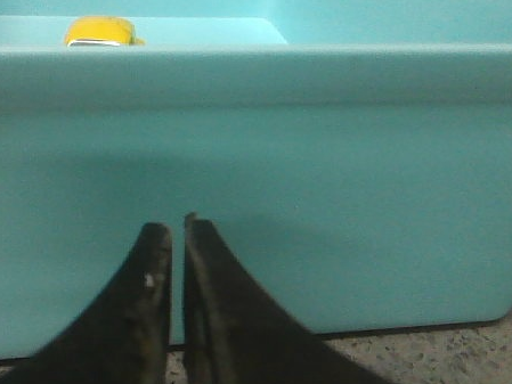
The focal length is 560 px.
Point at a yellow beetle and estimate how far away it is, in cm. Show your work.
Pixel: (88, 30)
Edges: (67, 31), (133, 30)
Size in pixels = √((133 − 67)² + (31 − 30)²) = 66 px
True size ≈ 3.4 cm
Distance = focal length × true size / size in pixels = 560 × 3.4 / 66 = 28.8 cm
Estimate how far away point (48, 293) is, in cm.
15.0
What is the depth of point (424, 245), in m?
0.159
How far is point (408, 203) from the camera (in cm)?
14.9
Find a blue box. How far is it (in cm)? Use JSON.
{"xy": [328, 95], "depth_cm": 12.6}
